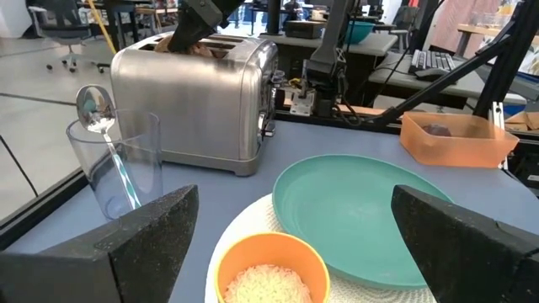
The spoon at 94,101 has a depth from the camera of 28 cm.
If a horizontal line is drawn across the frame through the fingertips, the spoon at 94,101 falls above it.
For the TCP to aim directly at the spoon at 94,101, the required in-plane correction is 19 cm to the left and 1 cm up.
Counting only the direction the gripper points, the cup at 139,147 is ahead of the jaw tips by 17 cm.
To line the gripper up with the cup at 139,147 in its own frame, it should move 15 cm to the left and 3 cm down.
